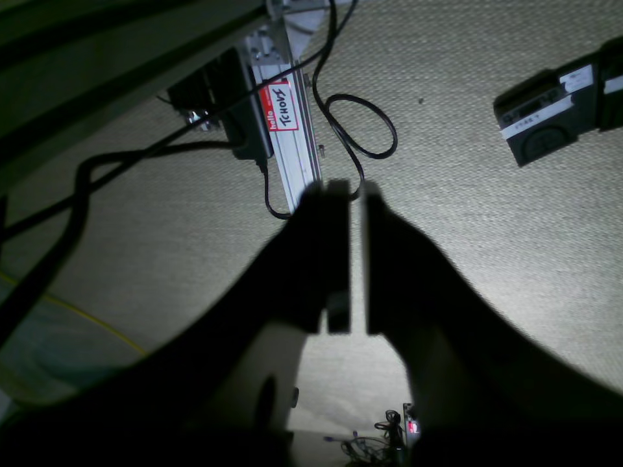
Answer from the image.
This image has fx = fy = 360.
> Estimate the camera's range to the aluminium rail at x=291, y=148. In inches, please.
23.4 in
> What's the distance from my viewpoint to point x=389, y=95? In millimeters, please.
622 mm
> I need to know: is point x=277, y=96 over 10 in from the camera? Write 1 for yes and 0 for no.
1
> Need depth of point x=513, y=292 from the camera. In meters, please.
0.819 m
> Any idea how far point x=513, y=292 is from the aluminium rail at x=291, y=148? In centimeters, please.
64.0 cm
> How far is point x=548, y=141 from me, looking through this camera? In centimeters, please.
48.7 cm
